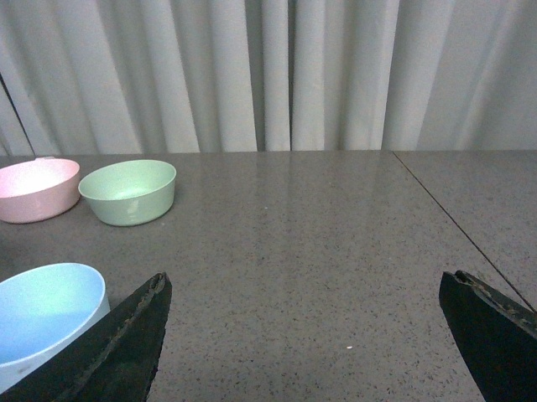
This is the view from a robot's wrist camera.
Input: With respect to the gripper, is the green bowl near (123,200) located on the left or on the right?
Output: Left
Input: please estimate depth for the green bowl
Round it.
Output: 15 in
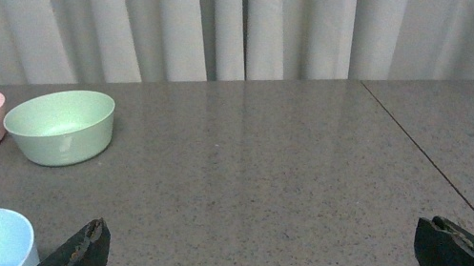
Input: With respect to the gripper, is the green bowl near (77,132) located on the left or on the right?
Output: Left
Input: please estimate depth for the green bowl
Round it.
Output: 15 in
